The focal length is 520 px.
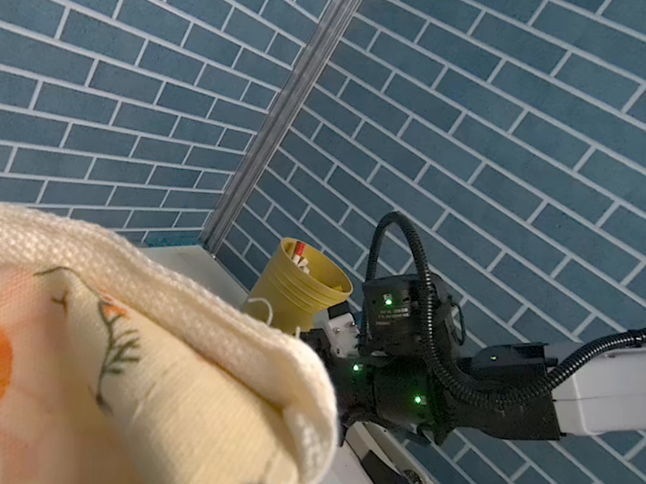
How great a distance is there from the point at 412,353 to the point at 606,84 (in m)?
0.487

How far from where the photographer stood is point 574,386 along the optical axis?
45.4 cm

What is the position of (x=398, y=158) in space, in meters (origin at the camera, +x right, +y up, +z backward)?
(0.108, 0.124, -0.881)

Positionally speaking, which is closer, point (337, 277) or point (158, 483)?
point (158, 483)

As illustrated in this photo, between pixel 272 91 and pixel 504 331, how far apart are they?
19.51 inches

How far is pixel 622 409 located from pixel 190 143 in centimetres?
61.1

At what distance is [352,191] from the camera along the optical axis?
911 mm

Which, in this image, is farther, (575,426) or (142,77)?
(142,77)

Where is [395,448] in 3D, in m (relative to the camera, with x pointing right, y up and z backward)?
(0.083, -0.253, -0.743)

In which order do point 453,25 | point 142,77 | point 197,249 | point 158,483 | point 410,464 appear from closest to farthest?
point 158,483, point 142,77, point 410,464, point 453,25, point 197,249

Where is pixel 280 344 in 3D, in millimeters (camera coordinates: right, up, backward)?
(-9, -19, -105)

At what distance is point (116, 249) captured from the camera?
0.383 feet

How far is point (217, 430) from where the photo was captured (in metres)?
0.090

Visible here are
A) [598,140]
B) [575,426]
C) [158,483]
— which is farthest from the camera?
[598,140]

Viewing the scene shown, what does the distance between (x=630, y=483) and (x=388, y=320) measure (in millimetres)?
484

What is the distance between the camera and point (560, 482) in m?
0.815

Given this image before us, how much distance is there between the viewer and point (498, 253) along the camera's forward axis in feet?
2.734

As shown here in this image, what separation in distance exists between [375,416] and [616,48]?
1.838ft

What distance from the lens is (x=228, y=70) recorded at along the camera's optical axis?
2.546 ft

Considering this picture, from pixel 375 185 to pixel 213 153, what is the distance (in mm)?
274

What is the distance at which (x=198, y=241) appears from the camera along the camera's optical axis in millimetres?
1007

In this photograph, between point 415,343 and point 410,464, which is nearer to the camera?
point 415,343

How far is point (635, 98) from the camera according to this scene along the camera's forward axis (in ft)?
2.517
